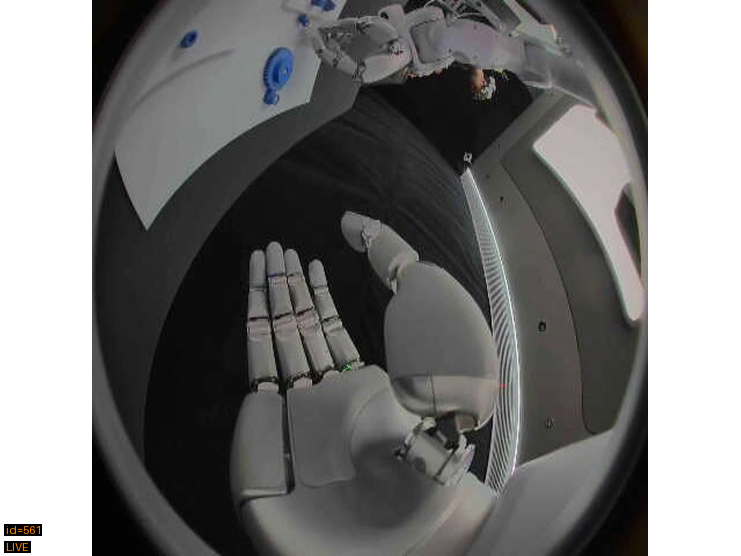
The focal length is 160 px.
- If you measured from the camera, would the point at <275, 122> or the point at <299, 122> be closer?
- The point at <275, 122>.
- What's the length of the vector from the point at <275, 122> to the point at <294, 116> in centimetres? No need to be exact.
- Roughly 7 cm.
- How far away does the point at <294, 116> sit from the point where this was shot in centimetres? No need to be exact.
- Roughly 28 cm.
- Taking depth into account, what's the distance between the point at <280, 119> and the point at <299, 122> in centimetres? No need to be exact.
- Roughly 10 cm.
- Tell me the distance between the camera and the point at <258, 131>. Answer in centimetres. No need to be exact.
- Roughly 20 cm.
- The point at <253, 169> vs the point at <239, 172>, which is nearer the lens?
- The point at <239, 172>.
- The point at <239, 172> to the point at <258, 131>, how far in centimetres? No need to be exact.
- Roughly 7 cm.
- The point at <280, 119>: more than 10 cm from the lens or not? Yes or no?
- Yes.
